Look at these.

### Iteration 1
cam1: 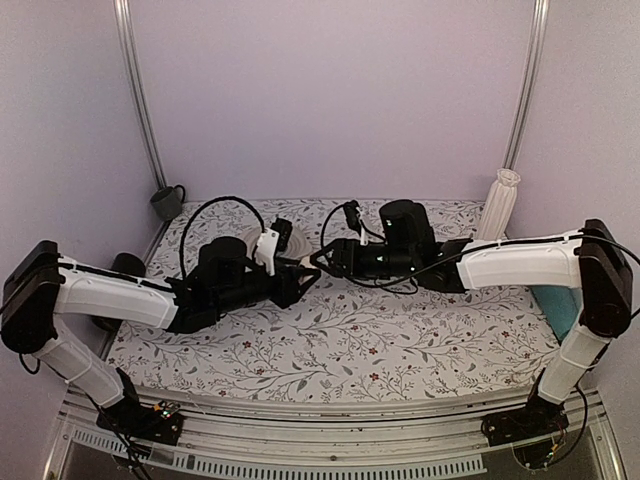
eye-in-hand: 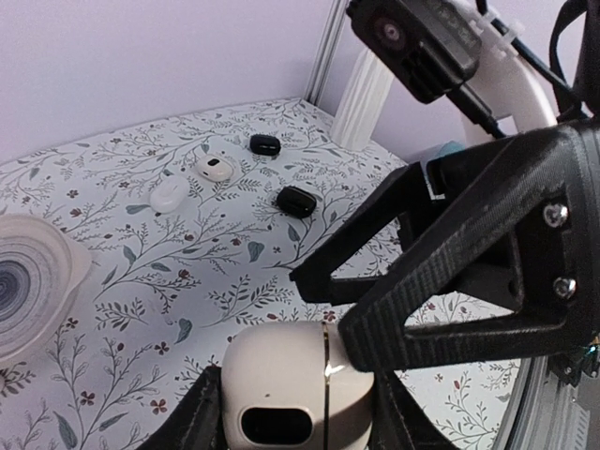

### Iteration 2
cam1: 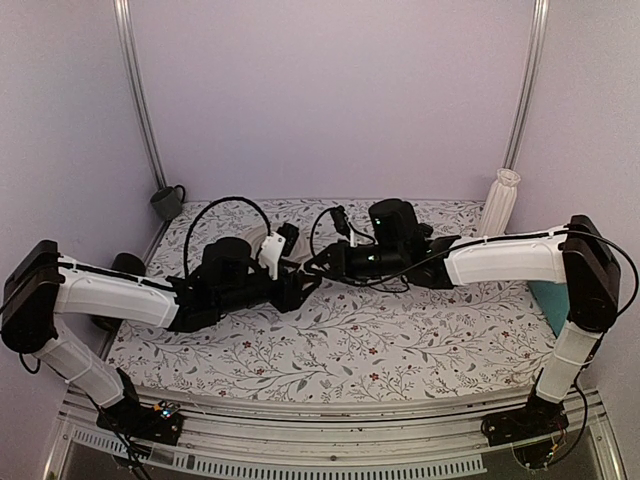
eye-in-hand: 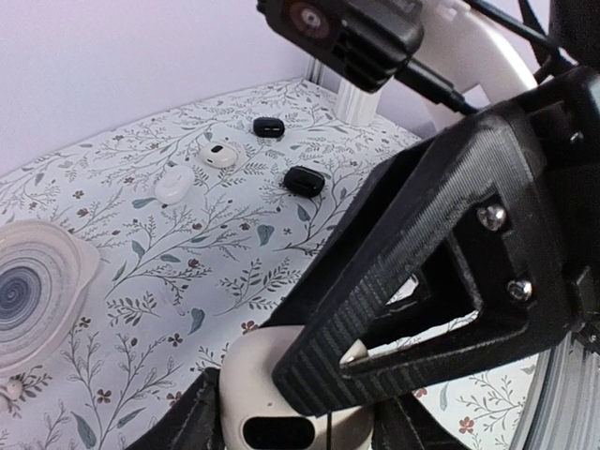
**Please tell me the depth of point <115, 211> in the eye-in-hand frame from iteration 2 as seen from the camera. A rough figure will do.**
Looks like 0.35 m.

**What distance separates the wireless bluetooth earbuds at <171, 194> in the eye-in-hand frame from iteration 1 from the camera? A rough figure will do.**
0.37 m from the camera.

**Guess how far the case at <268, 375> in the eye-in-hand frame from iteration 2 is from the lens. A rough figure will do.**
It's 0.07 m away.

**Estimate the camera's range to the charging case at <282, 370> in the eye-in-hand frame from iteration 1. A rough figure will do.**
Close to 0.08 m.

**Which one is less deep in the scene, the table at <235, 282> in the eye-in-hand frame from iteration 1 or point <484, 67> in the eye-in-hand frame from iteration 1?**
Point <484, 67> in the eye-in-hand frame from iteration 1 is nearer the lens.

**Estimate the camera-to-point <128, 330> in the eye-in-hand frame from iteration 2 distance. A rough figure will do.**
Roughly 0.25 m.

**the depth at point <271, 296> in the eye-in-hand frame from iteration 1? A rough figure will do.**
It's about 0.33 m away.

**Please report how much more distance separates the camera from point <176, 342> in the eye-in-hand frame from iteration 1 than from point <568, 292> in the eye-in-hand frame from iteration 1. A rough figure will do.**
Roughly 0.19 m farther from the camera.

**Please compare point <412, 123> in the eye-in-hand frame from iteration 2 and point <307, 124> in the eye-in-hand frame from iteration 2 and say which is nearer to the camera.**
Pretty sure it's point <307, 124> in the eye-in-hand frame from iteration 2.

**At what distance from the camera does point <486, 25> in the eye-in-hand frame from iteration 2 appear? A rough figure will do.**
Approximately 0.07 m.

